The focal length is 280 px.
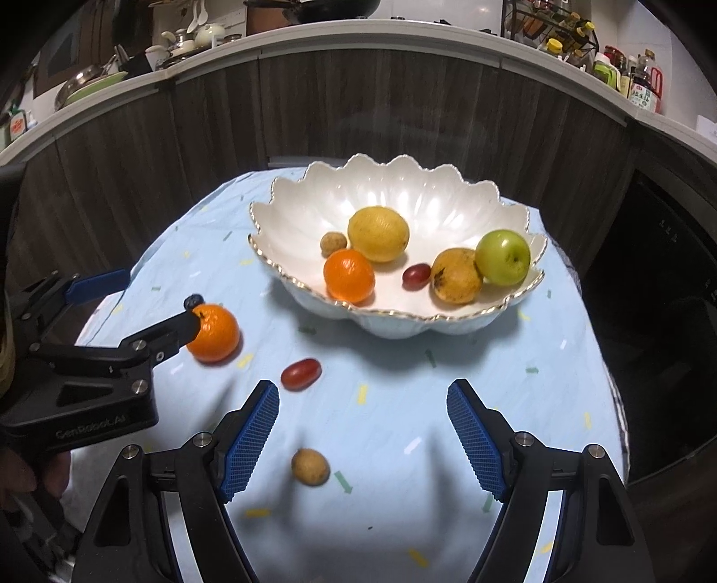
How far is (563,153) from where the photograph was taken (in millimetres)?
448

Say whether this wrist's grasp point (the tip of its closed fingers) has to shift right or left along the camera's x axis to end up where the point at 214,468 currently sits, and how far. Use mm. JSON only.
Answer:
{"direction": "left", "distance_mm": 44}

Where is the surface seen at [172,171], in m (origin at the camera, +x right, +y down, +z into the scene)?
(-0.656, -0.474, 0.703)

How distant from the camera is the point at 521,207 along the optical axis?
249mm

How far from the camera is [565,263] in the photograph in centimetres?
30.8

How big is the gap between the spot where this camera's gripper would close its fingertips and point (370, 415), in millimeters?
56

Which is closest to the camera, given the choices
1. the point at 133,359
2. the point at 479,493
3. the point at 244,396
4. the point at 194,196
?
the point at 133,359

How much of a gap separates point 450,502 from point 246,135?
88.4cm

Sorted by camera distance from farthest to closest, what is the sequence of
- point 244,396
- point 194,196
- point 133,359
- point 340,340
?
point 194,196 > point 340,340 > point 244,396 > point 133,359

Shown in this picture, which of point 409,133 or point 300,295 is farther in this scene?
point 409,133

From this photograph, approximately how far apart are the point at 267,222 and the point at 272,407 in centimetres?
19.1

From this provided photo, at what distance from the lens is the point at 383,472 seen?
0.482 feet

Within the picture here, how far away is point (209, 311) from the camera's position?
185 millimetres

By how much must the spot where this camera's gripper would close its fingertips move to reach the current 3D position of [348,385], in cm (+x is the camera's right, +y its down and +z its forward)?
(-1.1, 1.7, 5.9)

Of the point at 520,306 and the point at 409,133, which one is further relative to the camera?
the point at 409,133

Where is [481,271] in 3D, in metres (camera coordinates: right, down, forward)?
(0.097, -0.030, 0.208)

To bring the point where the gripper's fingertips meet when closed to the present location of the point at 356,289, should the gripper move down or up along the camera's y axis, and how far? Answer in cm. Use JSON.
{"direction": "up", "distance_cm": 5.2}

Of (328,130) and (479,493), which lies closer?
(479,493)

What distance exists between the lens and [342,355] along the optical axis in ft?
0.67

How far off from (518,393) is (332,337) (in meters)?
0.15

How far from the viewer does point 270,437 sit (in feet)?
0.52

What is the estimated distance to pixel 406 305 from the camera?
0.23 m

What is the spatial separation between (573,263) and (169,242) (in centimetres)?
95.0

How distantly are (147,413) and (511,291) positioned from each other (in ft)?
0.80

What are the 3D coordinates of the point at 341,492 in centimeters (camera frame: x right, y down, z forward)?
(-1.2, 10.8, 13.7)

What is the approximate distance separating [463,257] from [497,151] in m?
0.49

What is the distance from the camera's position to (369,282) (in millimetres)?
212
